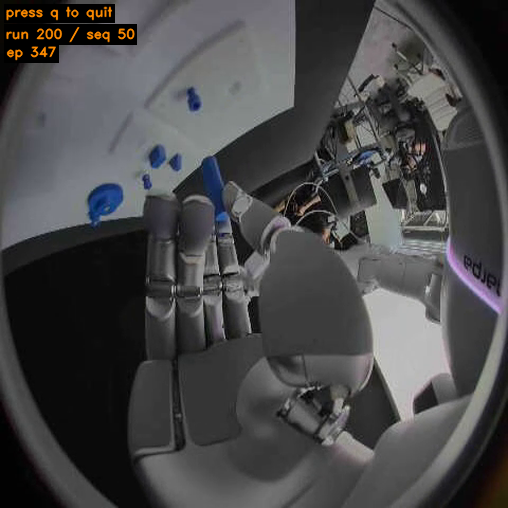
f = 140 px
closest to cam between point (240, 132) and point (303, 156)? point (240, 132)
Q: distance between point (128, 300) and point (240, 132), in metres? about 0.680 m
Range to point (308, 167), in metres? about 1.195 m
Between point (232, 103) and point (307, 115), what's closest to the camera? point (232, 103)
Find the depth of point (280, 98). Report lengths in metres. about 0.170 m
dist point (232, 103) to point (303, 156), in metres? about 0.427 m
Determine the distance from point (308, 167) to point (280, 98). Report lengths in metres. about 1.229 m
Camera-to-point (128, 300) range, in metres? about 0.480 m
